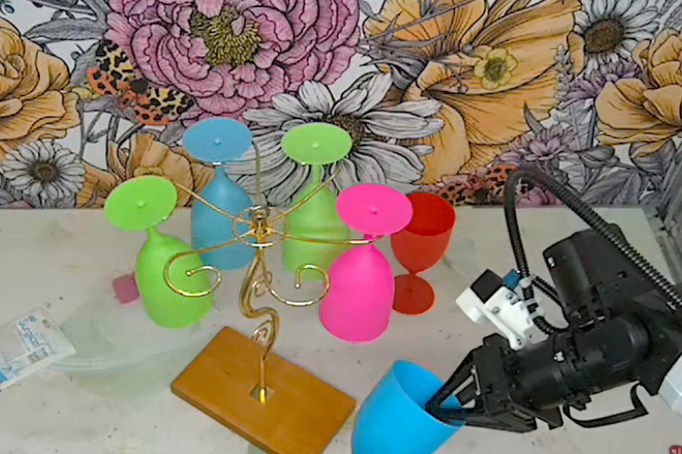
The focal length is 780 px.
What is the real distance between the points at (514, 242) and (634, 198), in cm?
68.5
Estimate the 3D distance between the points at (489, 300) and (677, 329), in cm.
20.8
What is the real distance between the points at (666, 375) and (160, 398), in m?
0.650
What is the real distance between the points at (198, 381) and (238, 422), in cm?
8.7
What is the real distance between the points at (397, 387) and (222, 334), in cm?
43.2
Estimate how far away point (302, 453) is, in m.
0.959
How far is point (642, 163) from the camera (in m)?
1.230
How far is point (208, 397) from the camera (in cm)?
100.6
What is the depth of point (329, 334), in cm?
87.1
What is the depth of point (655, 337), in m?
0.545
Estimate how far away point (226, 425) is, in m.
0.991
